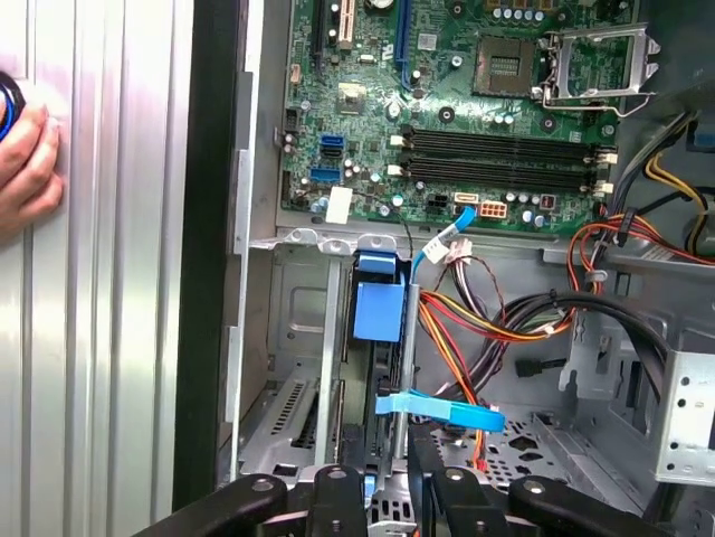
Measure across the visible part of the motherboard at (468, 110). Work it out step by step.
Physical span ≈ 24.3 cm
Edges: (286, 101), (617, 118)
Apparent span = √((617 - 286)² + (118 - 101)²) = 331 px
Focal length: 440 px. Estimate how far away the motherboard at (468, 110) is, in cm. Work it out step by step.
Distance from the camera = focal length × physical span / apparent span = 440 × 24.3 / 331 = 32.3 cm
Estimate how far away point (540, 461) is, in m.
0.291
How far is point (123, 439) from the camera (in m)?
0.384
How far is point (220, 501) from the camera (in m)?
0.097
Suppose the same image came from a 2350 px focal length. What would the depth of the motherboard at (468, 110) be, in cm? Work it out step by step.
Distance from the camera = focal length × physical span / apparent span = 2350 × 24.3 / 331 = 172.5 cm
